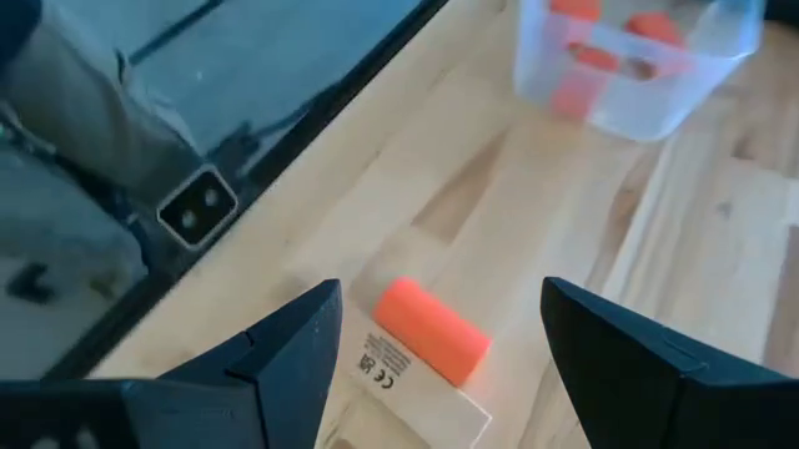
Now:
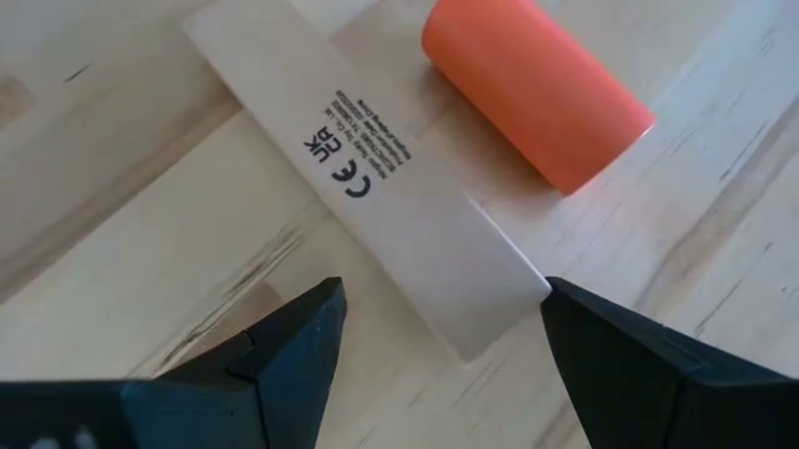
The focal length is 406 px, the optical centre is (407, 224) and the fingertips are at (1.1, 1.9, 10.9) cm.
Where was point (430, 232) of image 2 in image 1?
[426, 400]
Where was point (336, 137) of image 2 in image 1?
[372, 359]
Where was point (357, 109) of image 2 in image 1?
[380, 342]
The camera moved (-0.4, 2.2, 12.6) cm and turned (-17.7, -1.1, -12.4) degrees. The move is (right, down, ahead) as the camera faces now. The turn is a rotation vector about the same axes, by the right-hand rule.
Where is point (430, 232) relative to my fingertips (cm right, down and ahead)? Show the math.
In image 1: (426, 400)
Lens distortion: small, but the parallax is too slight for a reliable depth
Depth by eye ≈ 10.4 cm
Right of the camera = (x - centre x) · depth / focal length = (430 - 407) · 10.4 / 406 = 0.6 cm
Down from the camera = (y - centre y) · depth / focal length = (232 - 224) · 10.4 / 406 = 0.2 cm
From the fingertips = (right, down, depth) - fingertips = (0.6, 0.2, 10.4) - (1.1, 1.9, 10.9) = (-0.5, -1.7, -0.5) cm
Would the fingertips close on that exact spot? maybe
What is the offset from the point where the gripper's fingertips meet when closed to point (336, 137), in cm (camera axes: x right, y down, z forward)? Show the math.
In image 1: (372, 359)
Lens distortion: small
Corrected for the turn = (372, 359) rotated by (17.7, 1.1, 12.4) degrees = (368, 221)
Parallax in y = 221 - 137 = 84 px
Pixels from centre = 221 - 224 = -3 px
Depth = (focal length · move down - pixels from centre · move ahead) / parallax = (406 · 2.2 - (-3) · 12.6) / 84 = (893.2 - (-37.8)) / 84 = 931 / 84 = 11.1 cm
Right of the camera = (x - centre x) · depth / focal length = (336 - 407) · 11.1 / 406 = -1.9 cm
Down from the camera = (y - centre y) · depth / focal length = (137 - 224) · 11.1 / 406 = -2.4 cm
From the fingertips = (right, down, depth) - fingertips = (-1.9, -2.4, 11.1) - (1.1, 1.9, 10.9) = (-3.0, -4.3, 0.2) cm
Would the fingertips close on that exact spot? no
